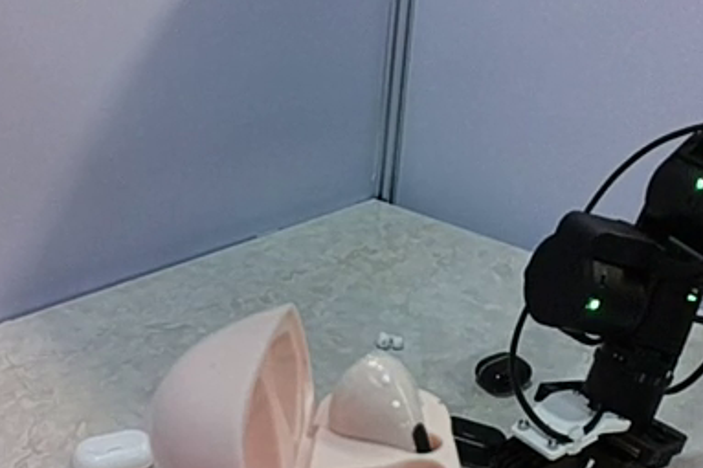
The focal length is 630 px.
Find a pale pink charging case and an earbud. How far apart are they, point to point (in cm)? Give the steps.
Pale pink charging case: at (248, 457), depth ≈ 6.7 cm
Earbud: at (375, 406), depth ≈ 8.3 cm
Offset across the image ≈ 1.5 cm
Depth offset = 8.3 - 6.7 = 1.6 cm
Straight-line distance = √(offset across the image² + depth offset²) = √(1.5² + 1.6²) = 2.2 cm
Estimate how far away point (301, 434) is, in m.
0.084
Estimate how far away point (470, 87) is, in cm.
100.2
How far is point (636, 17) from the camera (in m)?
0.809
